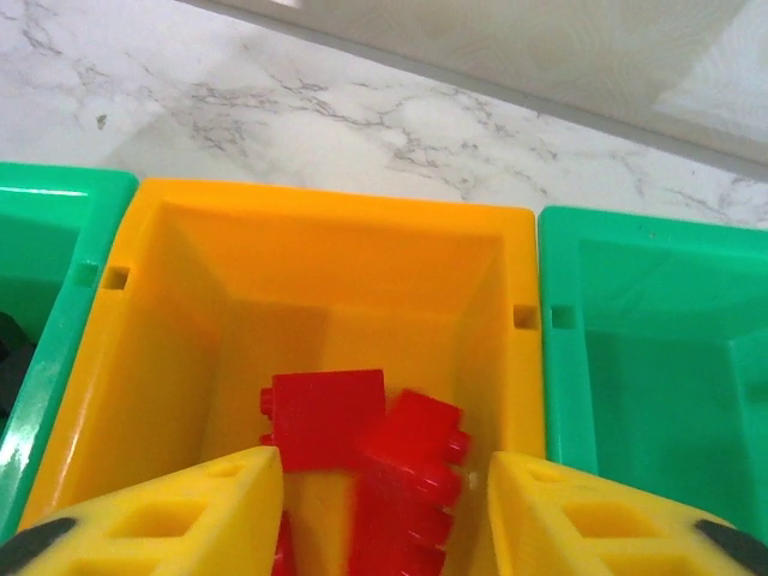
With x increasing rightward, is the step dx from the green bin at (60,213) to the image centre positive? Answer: Yes
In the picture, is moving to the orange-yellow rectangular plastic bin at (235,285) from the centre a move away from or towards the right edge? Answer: Away from
